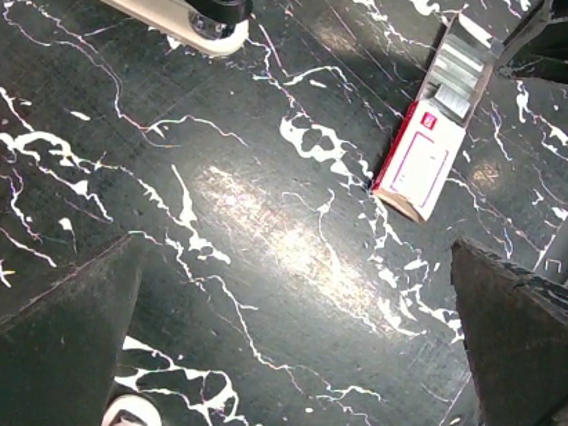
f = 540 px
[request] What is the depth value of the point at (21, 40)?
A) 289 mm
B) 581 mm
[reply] A)
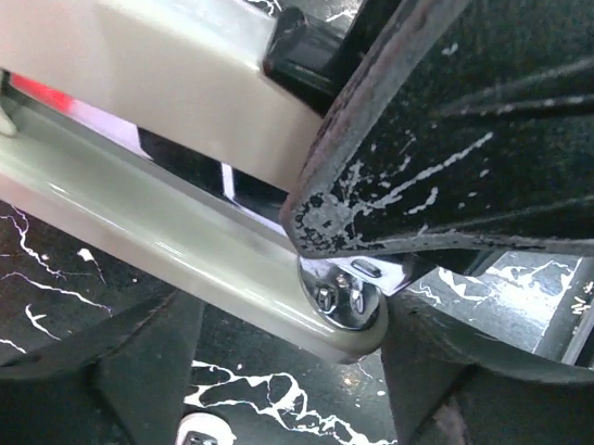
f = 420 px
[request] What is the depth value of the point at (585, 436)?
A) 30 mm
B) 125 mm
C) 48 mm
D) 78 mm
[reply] C)
